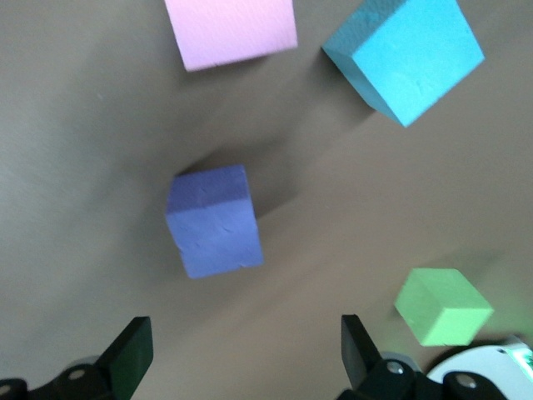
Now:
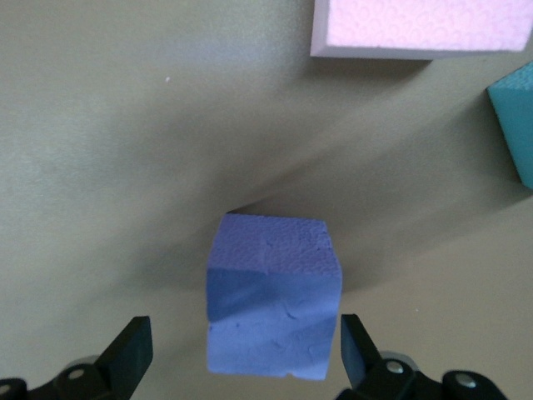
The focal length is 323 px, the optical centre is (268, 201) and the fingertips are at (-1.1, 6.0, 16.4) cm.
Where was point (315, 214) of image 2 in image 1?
[235, 161]
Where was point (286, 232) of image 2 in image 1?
[215, 178]
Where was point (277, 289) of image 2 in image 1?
[213, 216]
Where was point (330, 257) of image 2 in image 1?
[242, 187]
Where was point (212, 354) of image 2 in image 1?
[189, 267]
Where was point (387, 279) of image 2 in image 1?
[300, 191]
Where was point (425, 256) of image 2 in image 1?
[319, 168]
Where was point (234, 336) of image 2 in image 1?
[198, 252]
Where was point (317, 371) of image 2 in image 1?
[256, 258]
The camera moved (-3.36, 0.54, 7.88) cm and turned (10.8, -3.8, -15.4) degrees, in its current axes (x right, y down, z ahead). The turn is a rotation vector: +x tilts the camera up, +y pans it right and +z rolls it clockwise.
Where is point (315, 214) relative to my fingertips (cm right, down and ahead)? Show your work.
In image 1: (235, 161)
Lens distortion: small
Corrected for the turn = (235, 161) rotated by (-10.8, 3.8, 15.4) degrees = (260, 217)
Disparity in x = 260 - 315 = -55 px
Pixels from centre = 260 - 268 = -8 px
Depth = (focal length × move right - pixels from centre × move ahead) / disparity = (323 × (-3.36) - (-8) × 7.88) / (-55) = (-1085.28 - (-63.04)) / (-55) = -1022.24 / (-55) = 18.6 cm
Right of the camera = (x - centre x) × depth / focal length = (315 - 268) × 18.6 / 323 = 2.7 cm
Down from the camera = (y - centre y) × depth / focal length = (214 - 201) × 18.6 / 323 = 0.7 cm
Offset = (right, down, depth) - fingertips = (2.7, 0.7, 18.6) - (-1.1, 6.0, 16.4) = (3.8, -5.3, 2.2) cm
Between the fingers? no
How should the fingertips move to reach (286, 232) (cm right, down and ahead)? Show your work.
In image 1: (215, 178)
Lens distortion: small
Corrected for the turn = (215, 178) rotated by (-10.8, 3.8, 15.4) degrees = (236, 228)
Disparity in x = 236 - 286 = -50 px
Pixels from centre = 236 - 268 = -32 px
Depth = (focal length × move right - pixels from centre × move ahead) / disparity = (323 × (-3.36) - (-32) × 7.88) / (-50) = (-1085.28 - (-252.16)) / (-50) = -833.12 / (-50) = 16.7 cm
Right of the camera = (x - centre x) × depth / focal length = (286 - 268) × 16.7 / 323 = 0.9 cm
Down from the camera = (y - centre y) × depth / focal length = (232 - 201) × 16.7 / 323 = 1.6 cm
Offset = (right, down, depth) - fingertips = (0.9, 1.6, 16.7) - (-1.1, 6.0, 16.4) = (2.0, -4.4, 0.3) cm
Between the fingers? no
